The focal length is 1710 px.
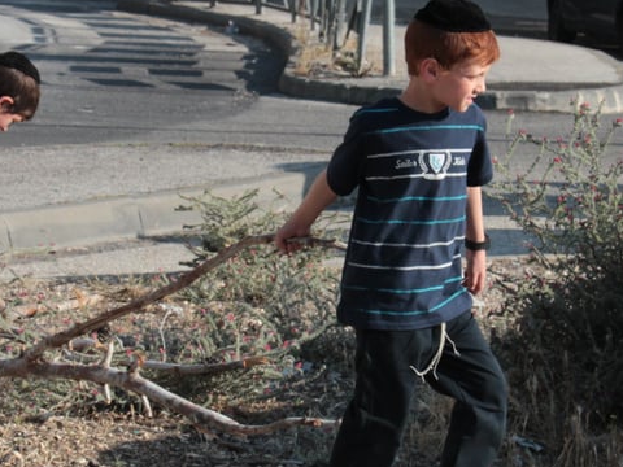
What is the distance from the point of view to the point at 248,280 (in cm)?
607

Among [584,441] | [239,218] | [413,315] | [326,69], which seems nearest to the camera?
[413,315]

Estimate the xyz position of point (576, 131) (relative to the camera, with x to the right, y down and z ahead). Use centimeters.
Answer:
(88, -34, 570)

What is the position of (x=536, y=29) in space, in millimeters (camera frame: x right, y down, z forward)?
(2478, -2249, 18917)

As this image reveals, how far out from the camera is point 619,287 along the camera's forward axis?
532cm

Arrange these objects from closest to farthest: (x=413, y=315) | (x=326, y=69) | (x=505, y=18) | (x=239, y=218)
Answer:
(x=413, y=315) < (x=239, y=218) < (x=326, y=69) < (x=505, y=18)

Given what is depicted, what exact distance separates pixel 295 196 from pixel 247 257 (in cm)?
304

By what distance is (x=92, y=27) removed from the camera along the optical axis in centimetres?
1770

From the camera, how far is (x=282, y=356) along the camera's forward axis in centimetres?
544

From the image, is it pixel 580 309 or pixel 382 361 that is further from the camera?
pixel 580 309

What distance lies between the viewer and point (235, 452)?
205 inches

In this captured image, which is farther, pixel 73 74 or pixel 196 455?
pixel 73 74

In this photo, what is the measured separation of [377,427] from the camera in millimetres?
4224

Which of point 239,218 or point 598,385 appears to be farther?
point 239,218

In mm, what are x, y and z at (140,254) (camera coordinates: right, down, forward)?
(-774, 97, 7754)

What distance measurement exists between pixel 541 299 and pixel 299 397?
851 millimetres

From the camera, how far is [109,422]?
536cm

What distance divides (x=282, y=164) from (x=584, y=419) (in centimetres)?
471

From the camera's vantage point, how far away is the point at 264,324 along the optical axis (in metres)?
5.53

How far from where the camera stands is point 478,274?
4.40 metres

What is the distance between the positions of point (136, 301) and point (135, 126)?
723 cm

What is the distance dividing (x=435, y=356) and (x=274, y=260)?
1.87m

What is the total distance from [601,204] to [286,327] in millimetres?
1155
